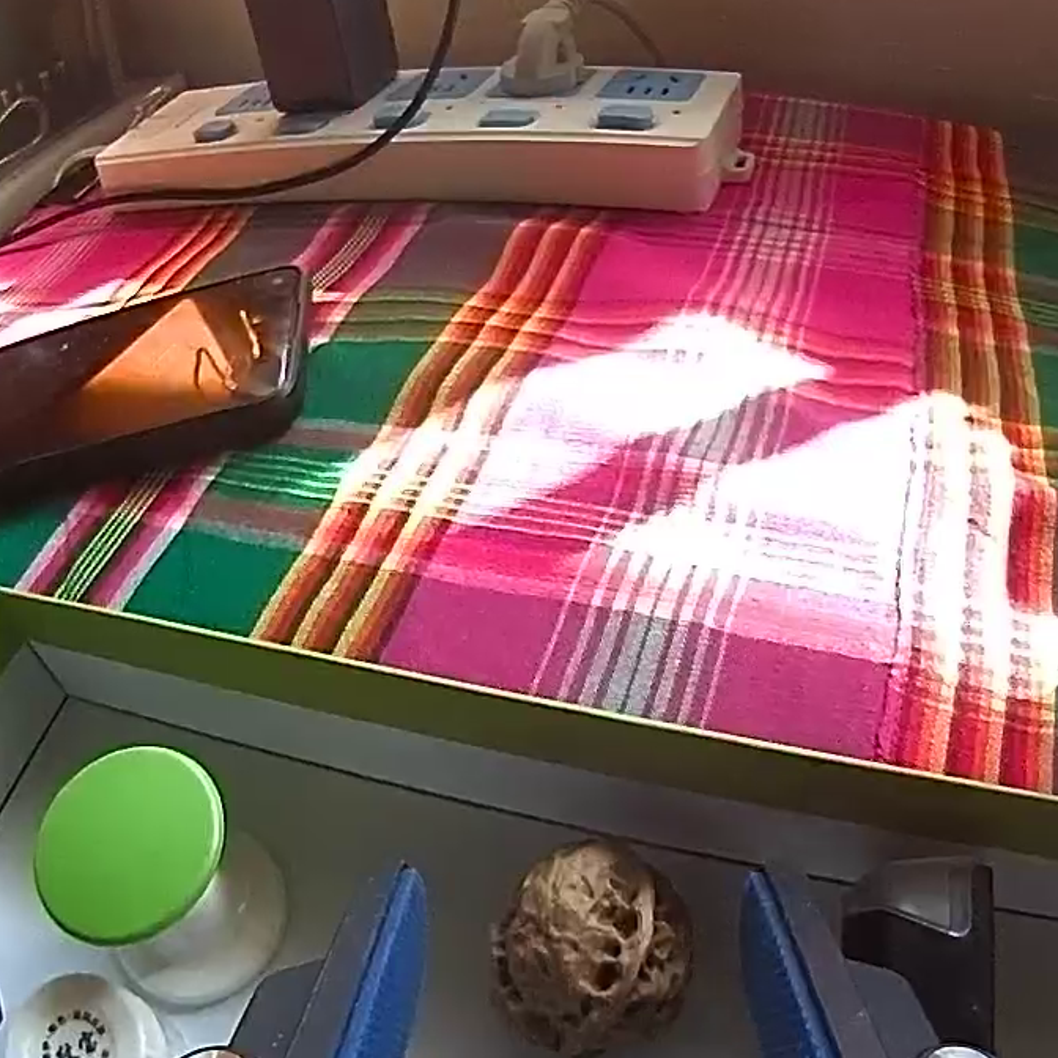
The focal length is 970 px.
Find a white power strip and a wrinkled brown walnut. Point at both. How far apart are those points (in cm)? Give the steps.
White power strip: at (422, 131), depth ≈ 29.3 cm
Wrinkled brown walnut: at (589, 950), depth ≈ 12.1 cm
Difference across the image ≈ 21.9 cm
Depth difference = 29.3 - 12.1 = 17.2 cm
Distance = √(difference across the image² + depth difference²) = √(21.9² + 17.2²) = 27.8 cm
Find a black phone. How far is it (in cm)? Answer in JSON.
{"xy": [77, 399], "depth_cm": 23.8}
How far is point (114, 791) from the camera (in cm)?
13.6
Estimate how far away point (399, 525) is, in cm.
20.8
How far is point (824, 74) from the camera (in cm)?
36.6
